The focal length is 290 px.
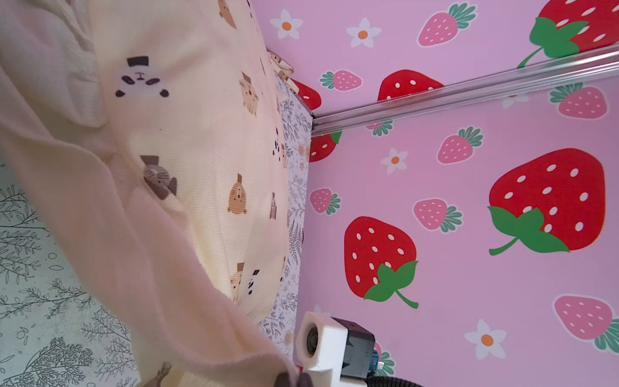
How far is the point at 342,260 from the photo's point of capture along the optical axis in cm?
68.4

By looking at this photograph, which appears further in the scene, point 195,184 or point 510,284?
point 510,284

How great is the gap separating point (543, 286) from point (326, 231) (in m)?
0.423

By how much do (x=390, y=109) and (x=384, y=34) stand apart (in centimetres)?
18.8

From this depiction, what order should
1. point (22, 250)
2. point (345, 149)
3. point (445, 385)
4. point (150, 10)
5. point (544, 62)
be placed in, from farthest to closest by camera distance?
1. point (345, 149)
2. point (544, 62)
3. point (445, 385)
4. point (22, 250)
5. point (150, 10)

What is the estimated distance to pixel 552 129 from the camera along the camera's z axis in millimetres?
569

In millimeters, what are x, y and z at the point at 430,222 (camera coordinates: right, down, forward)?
(251, 59, 619)

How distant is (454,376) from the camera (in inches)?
20.38

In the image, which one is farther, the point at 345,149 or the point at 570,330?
the point at 345,149

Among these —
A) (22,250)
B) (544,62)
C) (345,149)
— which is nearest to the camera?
(22,250)

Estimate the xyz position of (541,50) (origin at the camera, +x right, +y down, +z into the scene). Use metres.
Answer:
(0.416, -0.238, 0.563)

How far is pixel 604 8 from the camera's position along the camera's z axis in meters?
0.487

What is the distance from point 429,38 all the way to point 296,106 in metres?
0.298

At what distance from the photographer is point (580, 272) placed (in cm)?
48.7

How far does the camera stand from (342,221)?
2.343ft

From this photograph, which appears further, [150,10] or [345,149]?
[345,149]

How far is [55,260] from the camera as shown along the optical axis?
0.260 m

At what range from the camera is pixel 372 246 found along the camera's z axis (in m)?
0.661

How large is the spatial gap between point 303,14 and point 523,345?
65.7 centimetres

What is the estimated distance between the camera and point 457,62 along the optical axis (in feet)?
1.987

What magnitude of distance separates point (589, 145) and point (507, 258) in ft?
0.749

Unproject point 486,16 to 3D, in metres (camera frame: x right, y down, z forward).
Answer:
(0.291, -0.271, 0.517)

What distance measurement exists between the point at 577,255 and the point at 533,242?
0.195ft
